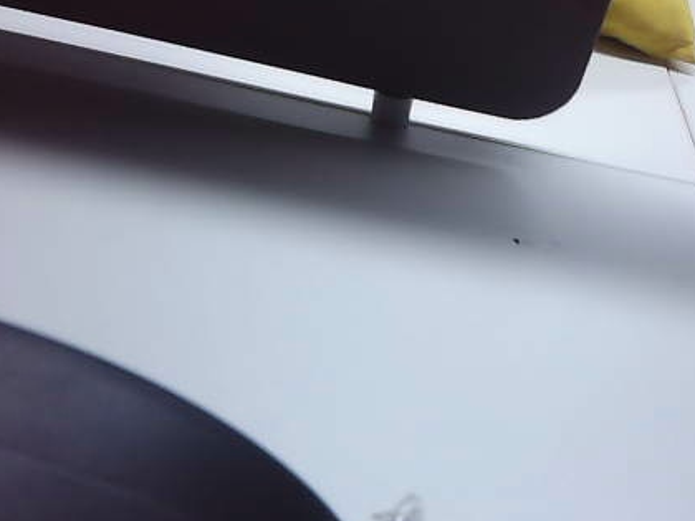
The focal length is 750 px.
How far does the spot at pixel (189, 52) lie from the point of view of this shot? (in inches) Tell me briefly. Maybe 19.8 inches.
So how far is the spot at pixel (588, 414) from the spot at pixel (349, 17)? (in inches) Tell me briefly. Approximately 9.6 inches.
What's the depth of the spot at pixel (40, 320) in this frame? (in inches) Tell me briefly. 12.0 inches from the camera.
